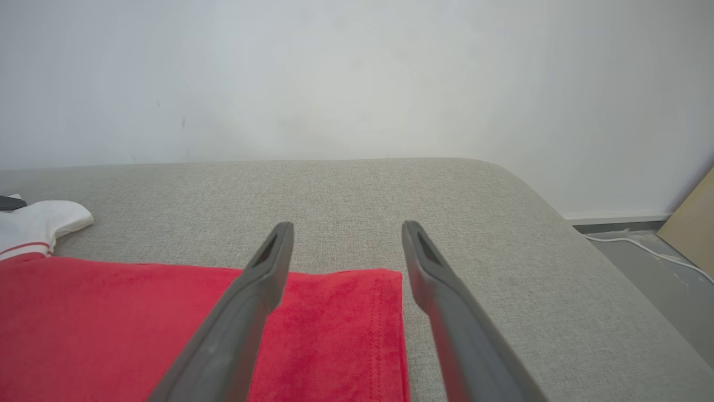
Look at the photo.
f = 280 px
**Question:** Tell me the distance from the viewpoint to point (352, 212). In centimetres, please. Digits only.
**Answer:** 26.8

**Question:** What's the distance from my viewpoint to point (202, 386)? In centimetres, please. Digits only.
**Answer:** 5.4

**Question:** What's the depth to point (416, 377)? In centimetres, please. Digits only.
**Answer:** 15.5

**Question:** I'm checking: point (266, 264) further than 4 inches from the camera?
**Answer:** Nope

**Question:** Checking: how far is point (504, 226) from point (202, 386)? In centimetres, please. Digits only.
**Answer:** 28.5

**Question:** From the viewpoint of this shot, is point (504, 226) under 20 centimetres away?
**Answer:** Nope

